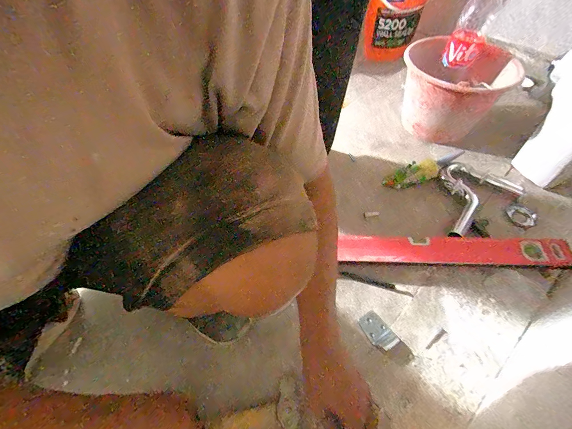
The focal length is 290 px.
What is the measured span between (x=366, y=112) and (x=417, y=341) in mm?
709

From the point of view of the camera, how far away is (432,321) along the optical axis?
0.54 metres

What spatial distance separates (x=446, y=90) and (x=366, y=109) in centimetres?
31.5

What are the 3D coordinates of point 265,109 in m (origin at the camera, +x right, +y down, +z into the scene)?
(-0.016, -0.084, 0.229)

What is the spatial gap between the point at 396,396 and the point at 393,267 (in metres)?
0.22

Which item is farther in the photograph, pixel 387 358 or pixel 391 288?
pixel 391 288

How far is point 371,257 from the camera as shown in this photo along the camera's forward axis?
0.58 m

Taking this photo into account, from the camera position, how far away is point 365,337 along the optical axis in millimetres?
526

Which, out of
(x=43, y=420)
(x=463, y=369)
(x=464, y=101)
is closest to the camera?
(x=43, y=420)

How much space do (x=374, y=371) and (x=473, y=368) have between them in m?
0.17

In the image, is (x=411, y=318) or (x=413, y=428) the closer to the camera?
(x=413, y=428)

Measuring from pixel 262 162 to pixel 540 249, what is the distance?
2.009 feet

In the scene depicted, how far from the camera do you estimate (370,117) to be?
929 mm

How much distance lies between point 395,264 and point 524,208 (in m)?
0.37

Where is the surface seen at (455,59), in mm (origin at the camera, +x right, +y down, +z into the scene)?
(455, -416, 767)

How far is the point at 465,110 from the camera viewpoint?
67.9cm

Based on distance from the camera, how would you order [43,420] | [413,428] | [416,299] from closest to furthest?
1. [43,420]
2. [413,428]
3. [416,299]

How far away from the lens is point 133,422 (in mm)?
353

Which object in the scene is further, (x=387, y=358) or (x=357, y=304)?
(x=357, y=304)

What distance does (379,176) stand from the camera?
29.69 inches

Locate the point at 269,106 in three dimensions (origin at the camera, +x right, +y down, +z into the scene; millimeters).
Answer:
(-13, -87, 229)

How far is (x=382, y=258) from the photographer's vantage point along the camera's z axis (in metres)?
0.58

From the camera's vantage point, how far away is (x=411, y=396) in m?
0.47
